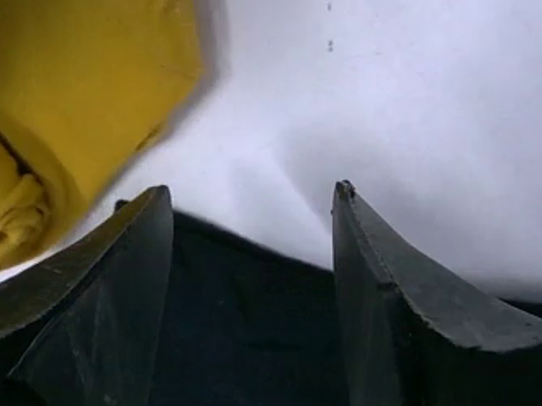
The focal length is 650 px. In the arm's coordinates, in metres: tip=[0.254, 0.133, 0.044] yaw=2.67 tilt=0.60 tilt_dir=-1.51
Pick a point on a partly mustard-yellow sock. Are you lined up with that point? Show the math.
Partly mustard-yellow sock: pixel (53, 12)
Where the gripper would land if lowered straight down: (295, 146)
Offset right in the image ≈ -0.069 m
Offset up in the image ≈ 0.036 m
Image right, in the arm's axes = (cos(yaw), sin(yaw)) = (cos(2.67), sin(2.67)) = (-0.891, 0.454)
Image up, in the arm's axes = (-sin(yaw), cos(yaw)) = (-0.454, -0.891)
Move = offset right × image right + offset up × image up = -0.069 × (-0.891, 0.454) + 0.036 × (-0.454, -0.891) = (0.045, -0.063) m
Target = tip + move = (0.254, 0.133) + (0.045, -0.063) = (0.299, 0.070) m
Length of the move = √(0.045² + (-0.063)²) = 0.077 m
Lined up (within 0.02 m)? 0.077 ≥ 0.02, so no
